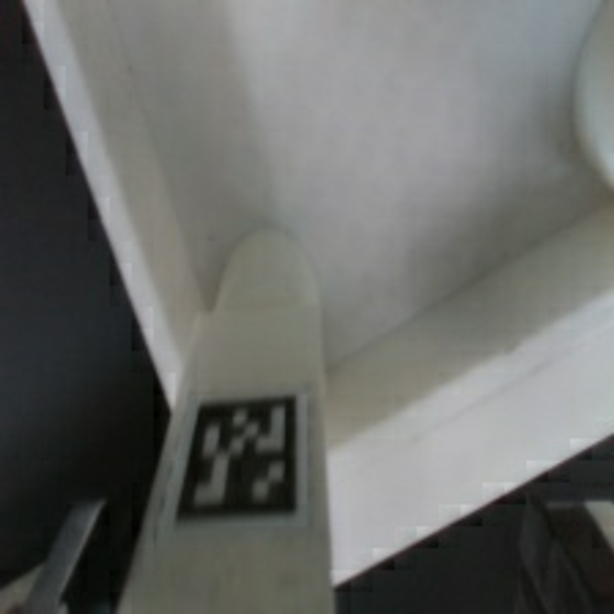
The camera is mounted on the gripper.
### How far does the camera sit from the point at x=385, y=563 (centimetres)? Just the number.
16.9

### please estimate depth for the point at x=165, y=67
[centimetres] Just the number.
12.3

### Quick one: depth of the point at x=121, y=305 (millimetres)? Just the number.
141

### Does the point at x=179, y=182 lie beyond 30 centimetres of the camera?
Nope.

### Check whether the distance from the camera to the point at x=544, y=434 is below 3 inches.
Nope.

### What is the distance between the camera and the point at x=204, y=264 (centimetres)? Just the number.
13.7

